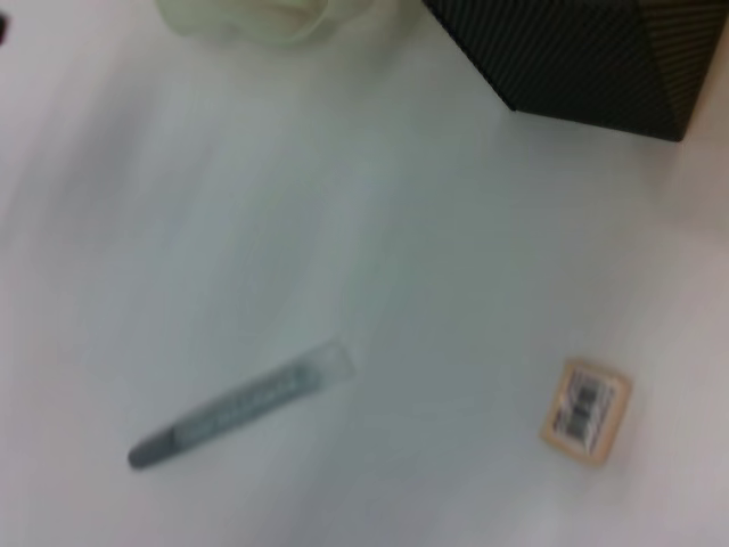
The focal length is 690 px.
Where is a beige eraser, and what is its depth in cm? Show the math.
Pixel: (584, 411)
Opposite edges: (570, 455), (602, 367)
Span in pixels = √((602 − 570)² + (455 − 367)²) = 94 px
Real span ≈ 3.3 cm
Depth = focal length × real span ÷ span in pixels = 690 × 3.3 ÷ 94 = 24.2 cm
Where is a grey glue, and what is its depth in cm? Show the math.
Pixel: (234, 403)
Opposite edges: (230, 390), (246, 424)
Span in pixels = √((246 − 230)² + (424 − 390)²) = 38 px
Real span ≈ 1.9 cm
Depth = focal length × real span ÷ span in pixels = 690 × 1.9 ÷ 38 = 34.5 cm
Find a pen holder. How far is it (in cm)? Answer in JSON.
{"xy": [568, 51], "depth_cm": 21.8}
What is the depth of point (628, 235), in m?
0.262
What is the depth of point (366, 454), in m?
0.296
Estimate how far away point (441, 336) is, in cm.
29.0
